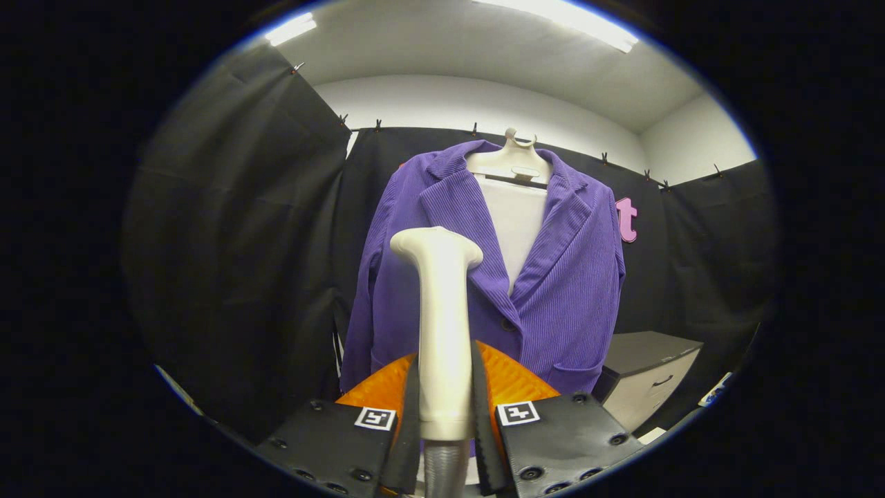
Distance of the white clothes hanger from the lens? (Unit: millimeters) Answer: I'd say 372 millimeters.
